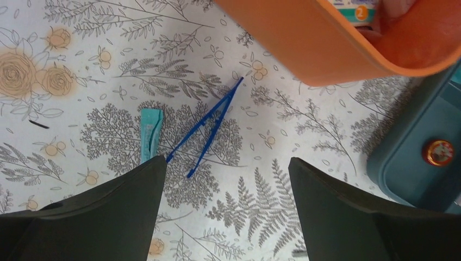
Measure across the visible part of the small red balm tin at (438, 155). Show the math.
Actual size ≈ 2.5 cm
Endpoints: (438, 140), (438, 166)
Size in pixels = 166 − 140 = 26 px
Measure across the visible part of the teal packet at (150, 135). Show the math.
Actual size ≈ 1.9 cm
Endpoints: (140, 135), (159, 136)
Size in pixels = √((159 − 140)² + (136 − 135)²) = 19 px
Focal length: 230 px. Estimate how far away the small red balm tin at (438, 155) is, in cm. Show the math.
Distance from the camera = focal length × actual size / size in pixels = 230 × 2.5 / 26 = 22.1 cm
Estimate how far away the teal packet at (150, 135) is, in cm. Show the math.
Distance from the camera = focal length × actual size / size in pixels = 230 × 1.9 / 19 = 23.0 cm
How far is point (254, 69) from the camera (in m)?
0.219
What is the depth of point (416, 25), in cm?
14.6
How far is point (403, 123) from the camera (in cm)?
20.3
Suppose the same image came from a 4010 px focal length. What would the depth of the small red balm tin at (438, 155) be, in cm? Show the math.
Distance from the camera = focal length × actual size / size in pixels = 4010 × 2.5 / 26 = 385.6 cm
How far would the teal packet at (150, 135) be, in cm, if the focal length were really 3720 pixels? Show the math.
Distance from the camera = focal length × actual size / size in pixels = 3720 × 1.9 / 19 = 372.0 cm
